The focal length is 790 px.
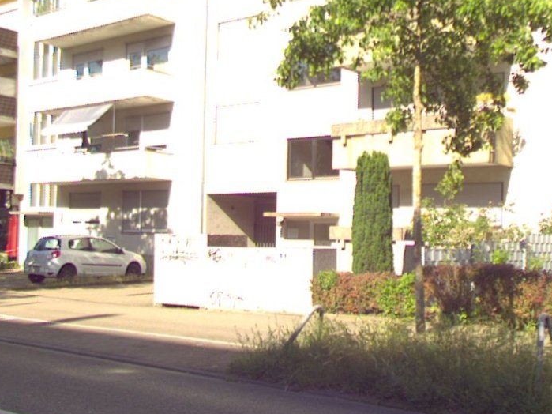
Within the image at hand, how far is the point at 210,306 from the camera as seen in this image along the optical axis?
1623cm

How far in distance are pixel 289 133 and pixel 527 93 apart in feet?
49.9

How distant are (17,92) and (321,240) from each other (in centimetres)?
1657

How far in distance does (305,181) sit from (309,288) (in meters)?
10.9

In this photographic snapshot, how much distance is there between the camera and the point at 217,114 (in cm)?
2637

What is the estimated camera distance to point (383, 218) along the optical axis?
56.2 ft

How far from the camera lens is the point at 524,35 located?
26.4 ft

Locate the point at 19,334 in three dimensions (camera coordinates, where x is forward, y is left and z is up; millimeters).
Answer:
(13133, 4296, -2077)

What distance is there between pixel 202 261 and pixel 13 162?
1945 centimetres

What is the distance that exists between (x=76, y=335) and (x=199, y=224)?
533 inches

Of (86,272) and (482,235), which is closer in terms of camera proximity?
(482,235)

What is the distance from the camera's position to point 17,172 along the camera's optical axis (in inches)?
1301

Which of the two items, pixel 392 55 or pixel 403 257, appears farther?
pixel 403 257

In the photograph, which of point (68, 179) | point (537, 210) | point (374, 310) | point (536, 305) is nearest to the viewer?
point (536, 305)

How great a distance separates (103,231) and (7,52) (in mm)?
9088

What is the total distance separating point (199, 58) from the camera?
2699 cm

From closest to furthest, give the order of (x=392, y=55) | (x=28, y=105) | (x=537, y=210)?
(x=392, y=55) < (x=537, y=210) < (x=28, y=105)

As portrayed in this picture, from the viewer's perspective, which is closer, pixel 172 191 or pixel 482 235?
pixel 482 235

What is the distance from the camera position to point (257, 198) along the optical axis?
25.3 metres

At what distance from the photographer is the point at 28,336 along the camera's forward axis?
42.7ft

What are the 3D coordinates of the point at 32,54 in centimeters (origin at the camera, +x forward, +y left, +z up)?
(3359, 1039, 635)

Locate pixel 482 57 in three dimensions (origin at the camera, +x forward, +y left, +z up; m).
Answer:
(8.40, -2.19, 1.54)

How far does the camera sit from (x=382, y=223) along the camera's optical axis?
1713 centimetres
